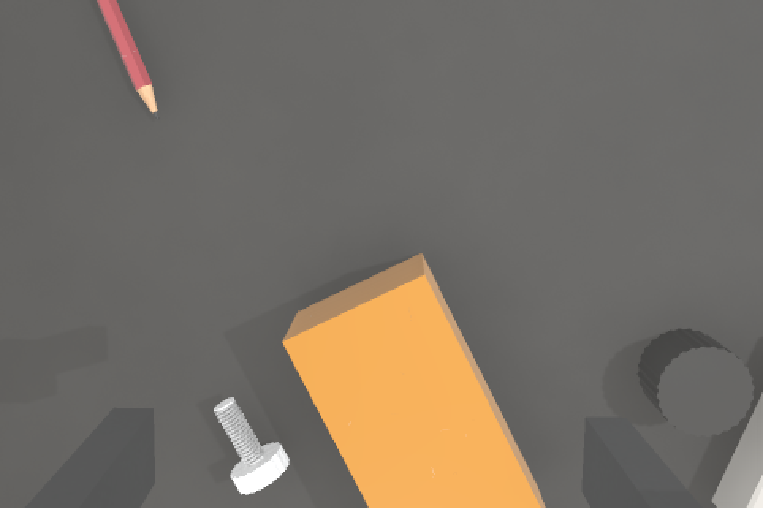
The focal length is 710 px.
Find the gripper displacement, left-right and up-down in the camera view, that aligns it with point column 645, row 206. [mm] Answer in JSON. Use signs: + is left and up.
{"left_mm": -111, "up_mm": 16}
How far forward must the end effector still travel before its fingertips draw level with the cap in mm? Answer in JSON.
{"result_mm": 158}
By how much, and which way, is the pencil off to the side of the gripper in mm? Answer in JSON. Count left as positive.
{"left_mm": 105}
